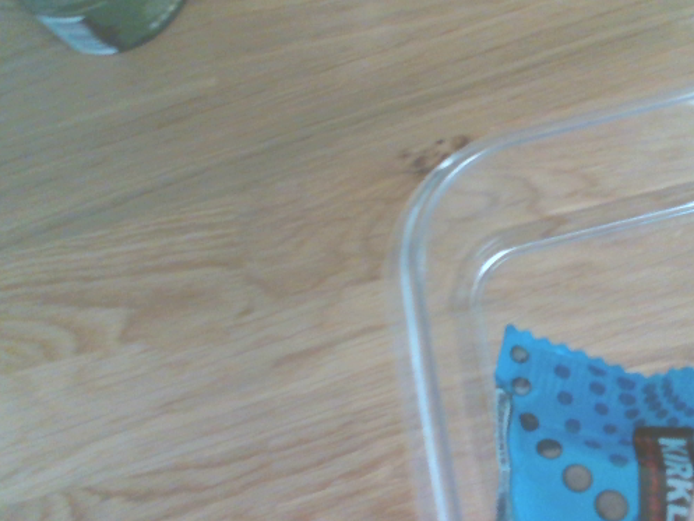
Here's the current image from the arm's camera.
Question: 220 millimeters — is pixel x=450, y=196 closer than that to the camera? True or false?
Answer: false

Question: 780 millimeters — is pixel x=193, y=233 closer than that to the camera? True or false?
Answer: true

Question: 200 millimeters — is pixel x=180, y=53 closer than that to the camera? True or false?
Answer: false

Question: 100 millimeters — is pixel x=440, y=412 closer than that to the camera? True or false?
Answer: false

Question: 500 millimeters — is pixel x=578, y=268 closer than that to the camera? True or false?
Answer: true

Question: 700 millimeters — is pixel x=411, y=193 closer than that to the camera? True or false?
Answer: true

